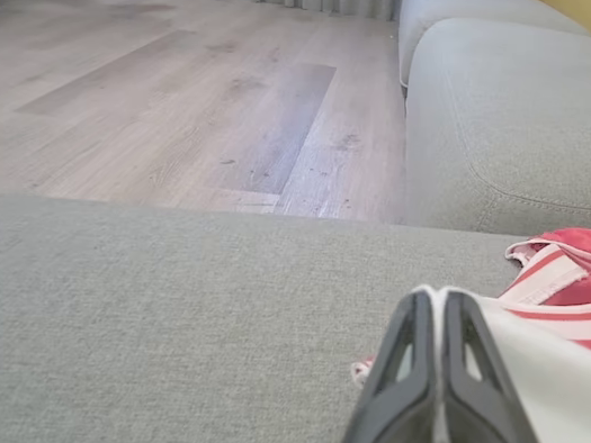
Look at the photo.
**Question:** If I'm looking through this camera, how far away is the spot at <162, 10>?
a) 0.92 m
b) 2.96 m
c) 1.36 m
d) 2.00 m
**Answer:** b

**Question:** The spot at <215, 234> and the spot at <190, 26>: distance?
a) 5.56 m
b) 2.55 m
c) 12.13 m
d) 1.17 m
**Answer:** b

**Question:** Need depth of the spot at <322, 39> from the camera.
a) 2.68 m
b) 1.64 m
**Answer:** a

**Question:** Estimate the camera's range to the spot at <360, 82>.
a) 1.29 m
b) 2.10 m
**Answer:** b

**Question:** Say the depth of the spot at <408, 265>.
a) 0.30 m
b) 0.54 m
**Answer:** a

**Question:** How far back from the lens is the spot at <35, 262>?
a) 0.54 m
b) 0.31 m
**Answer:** b

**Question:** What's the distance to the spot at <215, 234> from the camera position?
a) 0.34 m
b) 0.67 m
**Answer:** a

